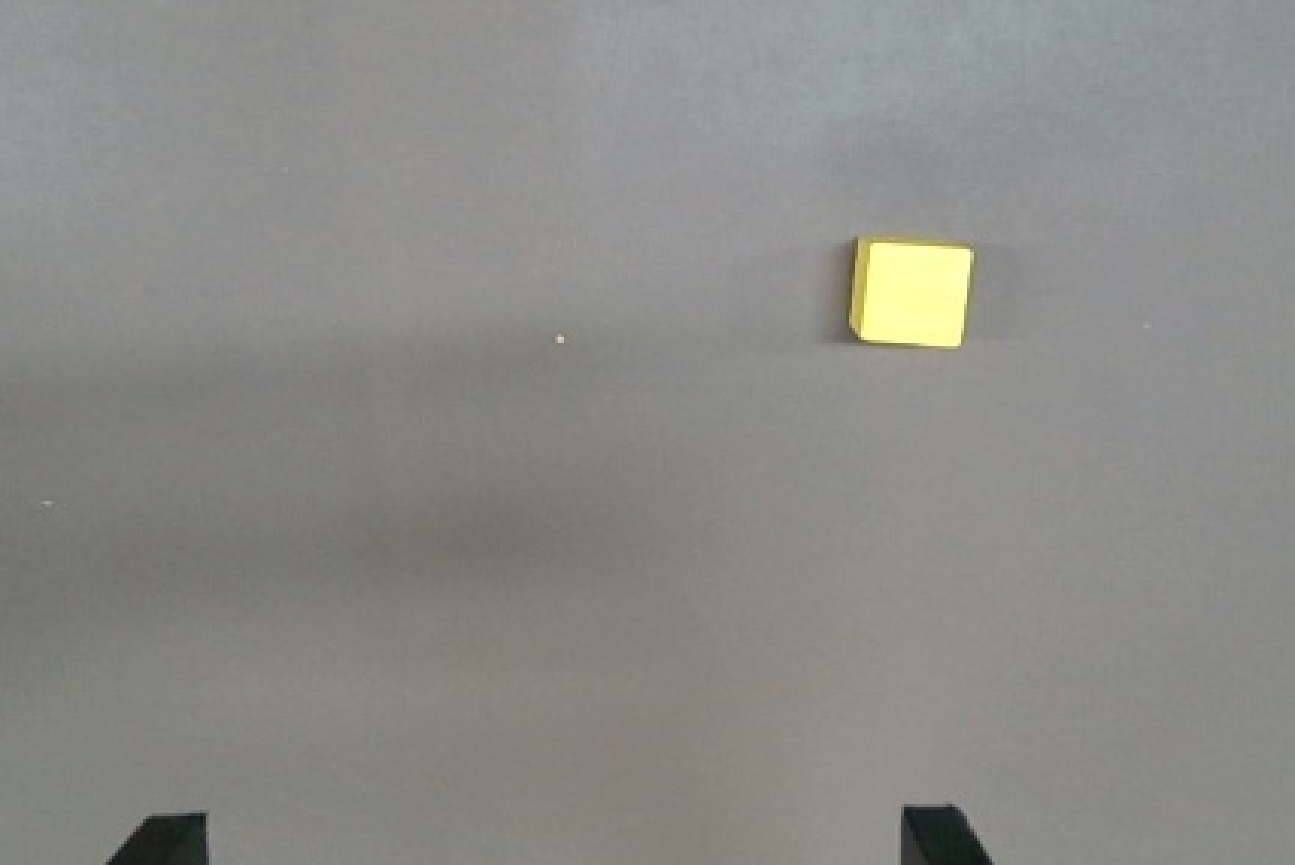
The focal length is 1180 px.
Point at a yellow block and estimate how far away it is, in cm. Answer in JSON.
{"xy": [914, 280], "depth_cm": 57.1}
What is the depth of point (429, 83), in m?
0.615
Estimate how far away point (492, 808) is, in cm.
70.1
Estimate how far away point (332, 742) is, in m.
0.698
